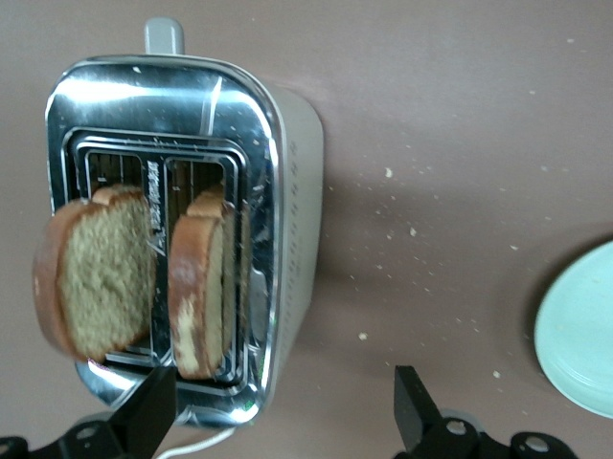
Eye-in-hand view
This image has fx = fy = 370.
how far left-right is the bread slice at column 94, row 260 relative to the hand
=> 11.5 centimeters to the left
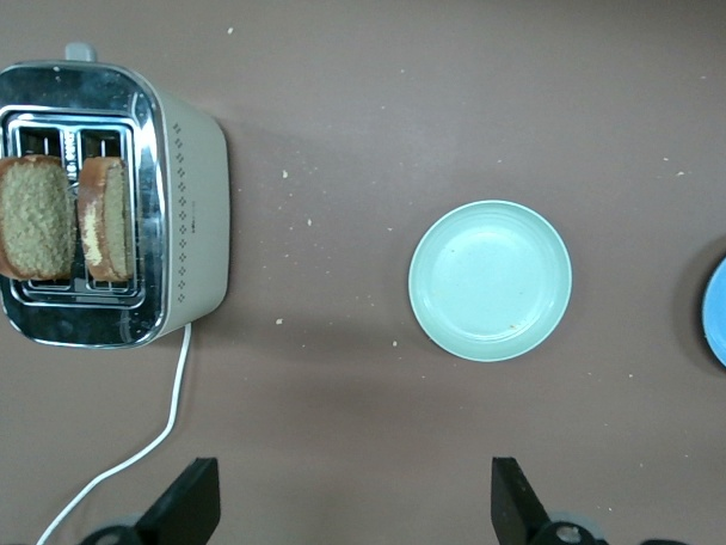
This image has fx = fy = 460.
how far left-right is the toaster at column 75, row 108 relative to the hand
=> 25.0 centimeters to the left
